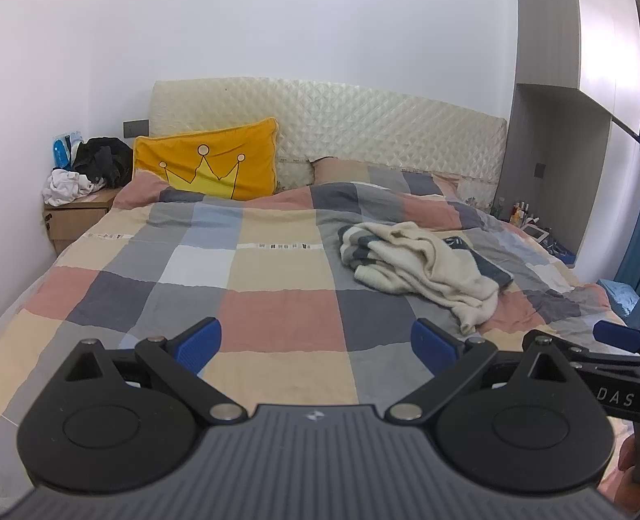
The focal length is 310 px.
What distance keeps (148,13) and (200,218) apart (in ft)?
4.020

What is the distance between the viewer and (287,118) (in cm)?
125.9

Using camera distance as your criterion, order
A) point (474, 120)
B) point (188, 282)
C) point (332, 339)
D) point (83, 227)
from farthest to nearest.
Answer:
point (474, 120)
point (83, 227)
point (188, 282)
point (332, 339)

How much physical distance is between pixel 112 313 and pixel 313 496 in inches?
25.46

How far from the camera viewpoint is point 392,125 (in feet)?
4.292

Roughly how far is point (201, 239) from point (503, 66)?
1.767 metres

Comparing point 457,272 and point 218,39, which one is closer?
point 457,272

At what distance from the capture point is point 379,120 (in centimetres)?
129.7

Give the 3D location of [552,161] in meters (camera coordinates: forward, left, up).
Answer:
(1.413, -1.433, 0.592)

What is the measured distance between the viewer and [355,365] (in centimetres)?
49.5

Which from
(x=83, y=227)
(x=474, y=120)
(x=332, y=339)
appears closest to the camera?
(x=332, y=339)

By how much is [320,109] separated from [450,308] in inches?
40.64

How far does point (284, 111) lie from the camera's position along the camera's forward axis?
124.7 cm

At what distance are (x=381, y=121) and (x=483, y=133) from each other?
0.583 meters

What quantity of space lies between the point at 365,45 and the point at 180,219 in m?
1.154

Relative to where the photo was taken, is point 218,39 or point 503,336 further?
point 218,39

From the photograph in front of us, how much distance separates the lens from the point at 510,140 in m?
1.387

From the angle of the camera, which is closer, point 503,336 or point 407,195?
point 503,336

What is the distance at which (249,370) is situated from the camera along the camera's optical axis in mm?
465

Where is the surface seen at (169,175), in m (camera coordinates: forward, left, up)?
(1.132, 0.626, 0.349)

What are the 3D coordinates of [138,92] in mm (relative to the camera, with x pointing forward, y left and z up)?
(1199, 932, 851)

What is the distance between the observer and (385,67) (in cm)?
125.3

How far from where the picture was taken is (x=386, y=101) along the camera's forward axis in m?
1.265
